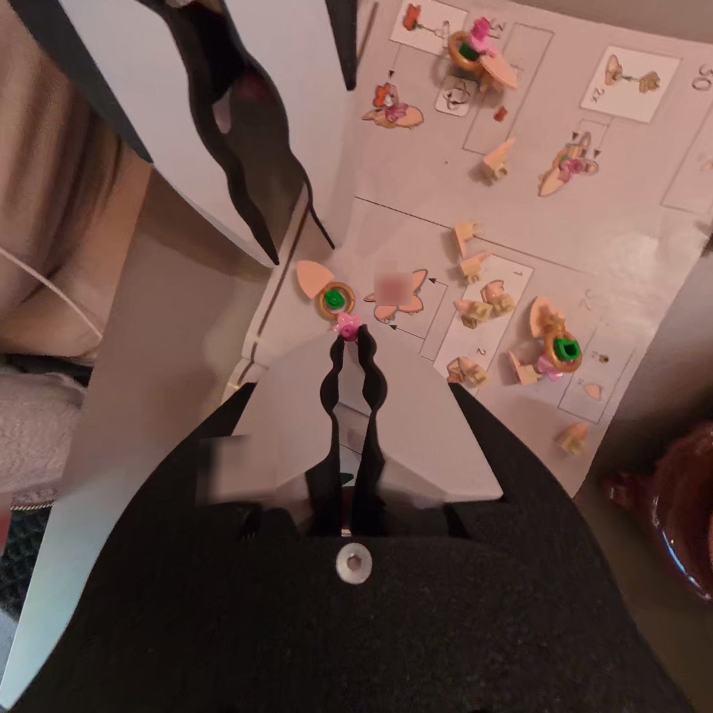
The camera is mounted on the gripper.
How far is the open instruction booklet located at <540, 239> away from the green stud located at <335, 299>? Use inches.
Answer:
3.9 in
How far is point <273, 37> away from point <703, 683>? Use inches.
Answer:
11.6 in
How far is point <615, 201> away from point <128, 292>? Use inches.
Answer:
10.2 in
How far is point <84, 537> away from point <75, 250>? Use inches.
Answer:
7.6 in
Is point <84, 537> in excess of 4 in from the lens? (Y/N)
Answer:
Y
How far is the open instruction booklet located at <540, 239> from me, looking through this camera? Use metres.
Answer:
0.136 m
